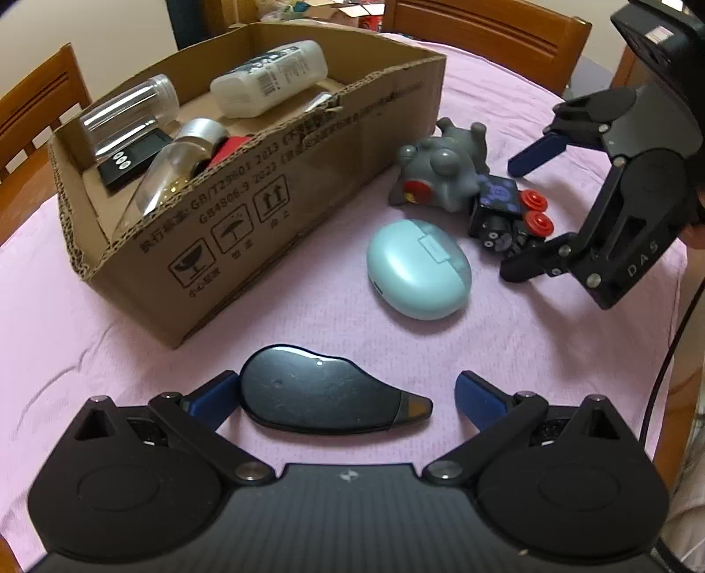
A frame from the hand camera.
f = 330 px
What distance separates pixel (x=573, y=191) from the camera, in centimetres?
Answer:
About 22.0 centimetres
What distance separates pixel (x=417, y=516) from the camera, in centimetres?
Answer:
About 4.7 centimetres
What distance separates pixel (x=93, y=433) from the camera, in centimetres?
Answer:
About 6.5 centimetres
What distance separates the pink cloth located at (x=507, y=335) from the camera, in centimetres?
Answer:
About 16.0 centimetres
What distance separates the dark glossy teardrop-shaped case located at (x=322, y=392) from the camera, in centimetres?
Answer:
About 12.9 centimetres
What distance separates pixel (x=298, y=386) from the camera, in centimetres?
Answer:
About 13.0 centimetres
